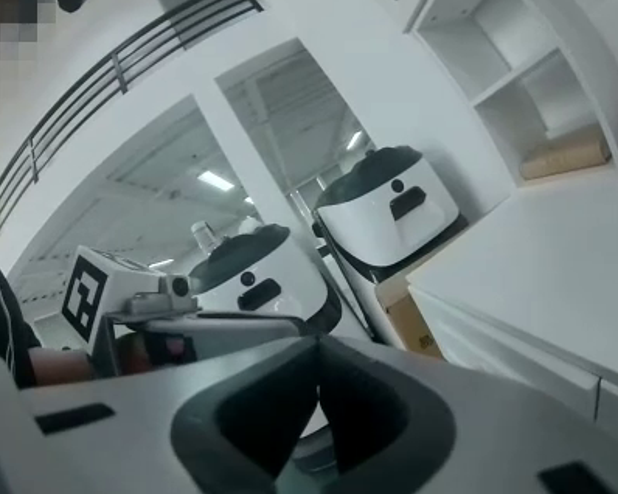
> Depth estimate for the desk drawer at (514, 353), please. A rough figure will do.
195 mm
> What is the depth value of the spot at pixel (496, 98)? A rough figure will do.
422 mm
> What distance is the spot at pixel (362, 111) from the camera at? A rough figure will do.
1429 mm
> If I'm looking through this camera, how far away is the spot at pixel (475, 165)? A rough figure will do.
808 mm
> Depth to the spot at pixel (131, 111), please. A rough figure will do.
1553 mm
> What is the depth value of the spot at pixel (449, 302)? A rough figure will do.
320 mm
